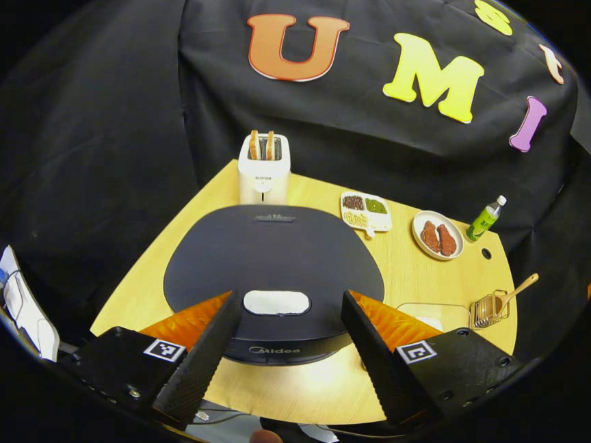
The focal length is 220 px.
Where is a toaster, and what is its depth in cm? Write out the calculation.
Pixel: (265, 167)
Opposite edges: (237, 167), (290, 167)
Apparent size = 290 − 237 = 53 px
Physical size ≈ 11.0 cm
Depth = focal length × physical size / apparent size = 220 × 11.0 / 53 = 45.7 cm
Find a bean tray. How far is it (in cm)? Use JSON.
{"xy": [366, 211], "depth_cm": 58.2}
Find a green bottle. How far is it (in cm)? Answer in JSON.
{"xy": [486, 218], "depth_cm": 47.9}
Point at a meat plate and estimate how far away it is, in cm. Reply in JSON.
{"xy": [438, 235], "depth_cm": 54.6}
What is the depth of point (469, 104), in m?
0.474
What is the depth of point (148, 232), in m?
0.747
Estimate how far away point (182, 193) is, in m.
0.821
